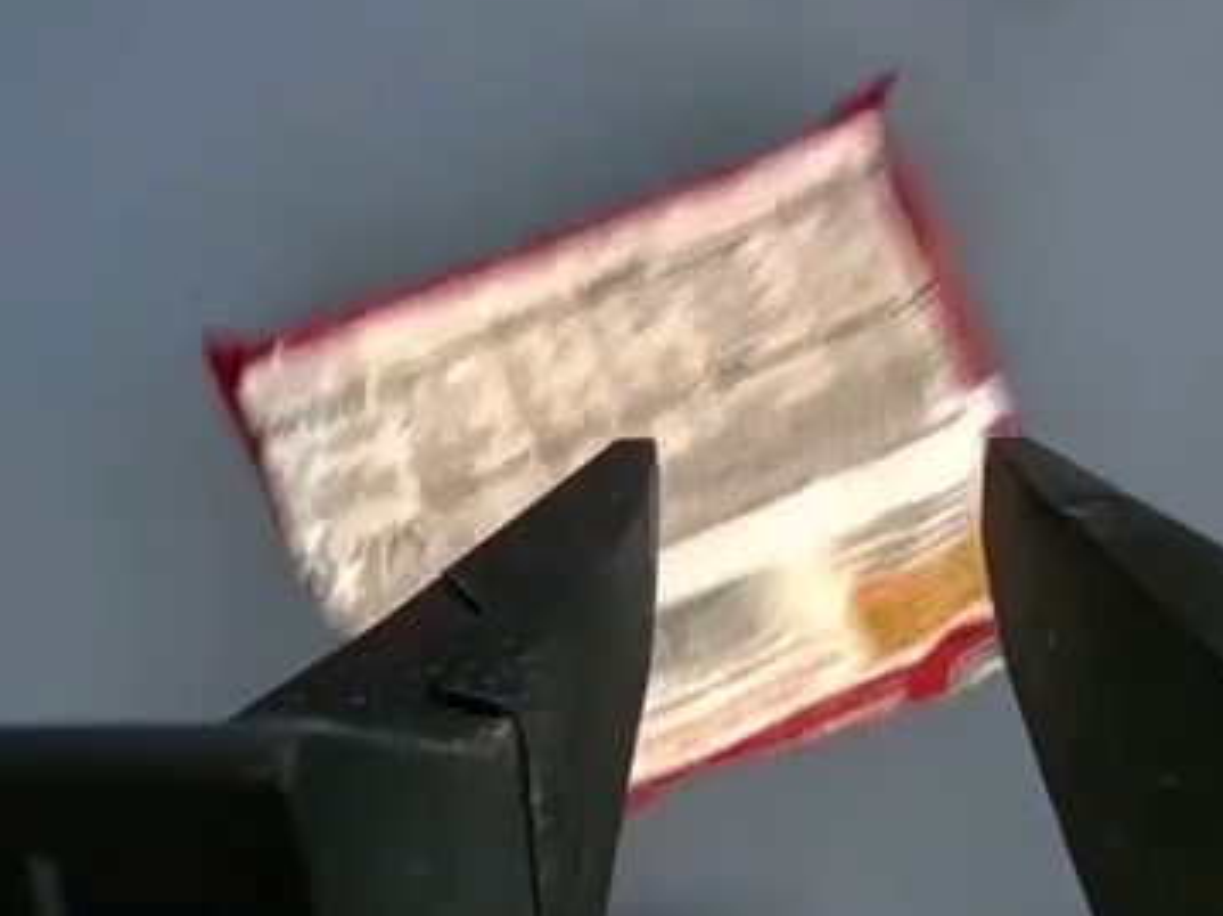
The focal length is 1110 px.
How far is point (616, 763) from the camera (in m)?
0.09
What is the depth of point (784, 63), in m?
0.22
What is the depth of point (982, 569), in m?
0.20
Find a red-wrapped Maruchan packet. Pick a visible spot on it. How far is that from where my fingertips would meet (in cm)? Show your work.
Where the fingertips would meet: at (845, 496), depth: about 10.9 cm
Red-wrapped Maruchan packet: at (736, 319), depth: about 19.0 cm
Forward = object depth - fingertip depth = 19.0 - 10.9 = 8.1 cm
Right of the fingertips: about -1.1 cm
Down from the fingertips: about -1.6 cm
Distance = sqrt(forward^2 + right^2 + down^2) = sqrt(8.1^2 + (-1.1)^2 + (-1.6)^2) = 8.3 cm
